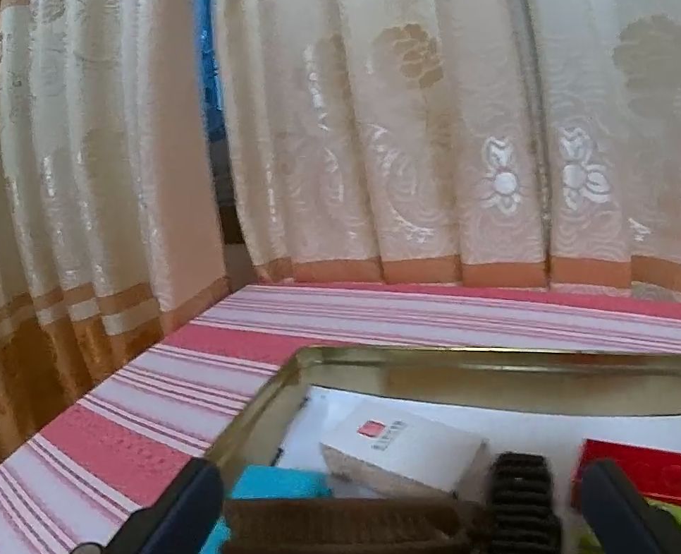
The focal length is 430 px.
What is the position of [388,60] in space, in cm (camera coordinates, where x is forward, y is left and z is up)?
(41.5, -4.3, 23.1)

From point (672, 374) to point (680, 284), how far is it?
248 millimetres

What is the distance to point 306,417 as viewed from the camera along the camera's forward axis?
0.259m

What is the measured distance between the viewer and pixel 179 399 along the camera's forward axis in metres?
0.329

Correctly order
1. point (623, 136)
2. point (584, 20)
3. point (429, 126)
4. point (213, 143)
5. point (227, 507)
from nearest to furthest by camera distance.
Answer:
point (227, 507), point (584, 20), point (623, 136), point (429, 126), point (213, 143)

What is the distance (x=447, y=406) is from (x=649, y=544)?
0.195 m

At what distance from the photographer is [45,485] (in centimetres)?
23.6

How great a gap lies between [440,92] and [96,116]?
498 millimetres

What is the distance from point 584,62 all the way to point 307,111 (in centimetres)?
29.2

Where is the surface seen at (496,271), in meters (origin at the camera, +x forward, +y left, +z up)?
(0.439, -0.165, 0.009)

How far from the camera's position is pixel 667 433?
0.588ft

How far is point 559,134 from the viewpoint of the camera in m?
0.350

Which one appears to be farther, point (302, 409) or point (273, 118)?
point (273, 118)

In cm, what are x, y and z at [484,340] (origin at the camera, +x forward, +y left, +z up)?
(34.2, -11.9, -5.2)

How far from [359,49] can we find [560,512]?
443 millimetres

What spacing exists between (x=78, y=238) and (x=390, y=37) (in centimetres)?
62.1

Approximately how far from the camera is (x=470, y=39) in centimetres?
35.3

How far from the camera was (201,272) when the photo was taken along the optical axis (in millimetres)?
526

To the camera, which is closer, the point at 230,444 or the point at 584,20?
the point at 230,444

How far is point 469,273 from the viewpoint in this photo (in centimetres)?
45.5

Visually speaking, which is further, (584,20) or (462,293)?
(462,293)

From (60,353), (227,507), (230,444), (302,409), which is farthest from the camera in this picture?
(60,353)

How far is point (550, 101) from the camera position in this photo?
0.339m
